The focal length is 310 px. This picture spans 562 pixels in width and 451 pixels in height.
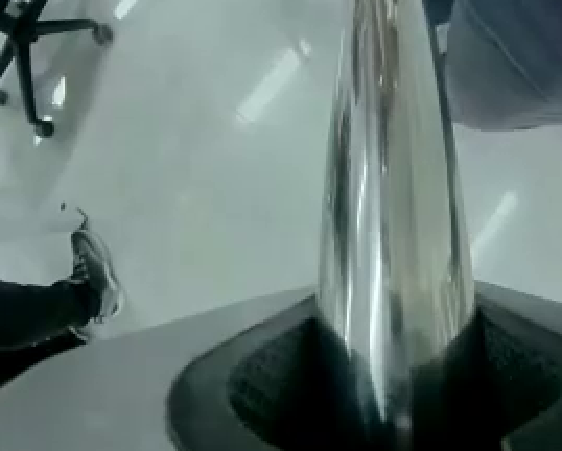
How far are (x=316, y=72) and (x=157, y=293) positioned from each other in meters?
0.813

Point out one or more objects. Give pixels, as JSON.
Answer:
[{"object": "wand", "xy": [387, 143]}]

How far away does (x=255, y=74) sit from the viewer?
2.784 ft

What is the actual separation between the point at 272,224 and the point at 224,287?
23.6cm

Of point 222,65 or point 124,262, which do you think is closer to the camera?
point 222,65

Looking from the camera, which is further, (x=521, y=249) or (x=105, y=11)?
(x=105, y=11)

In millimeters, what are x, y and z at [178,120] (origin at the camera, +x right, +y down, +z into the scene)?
(-313, -294, 934)

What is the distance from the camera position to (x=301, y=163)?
0.852 meters

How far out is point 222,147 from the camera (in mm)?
907

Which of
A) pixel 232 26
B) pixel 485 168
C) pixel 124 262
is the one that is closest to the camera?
pixel 485 168

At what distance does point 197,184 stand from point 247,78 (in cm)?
33.4

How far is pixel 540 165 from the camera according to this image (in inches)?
26.33

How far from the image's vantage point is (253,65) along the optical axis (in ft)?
2.777

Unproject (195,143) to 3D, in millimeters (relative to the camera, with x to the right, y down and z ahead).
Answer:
(-253, -226, 928)

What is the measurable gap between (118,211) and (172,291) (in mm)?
294

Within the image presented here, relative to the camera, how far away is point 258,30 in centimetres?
82.7

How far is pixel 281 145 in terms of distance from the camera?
0.859 meters

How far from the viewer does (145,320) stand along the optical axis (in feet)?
3.507
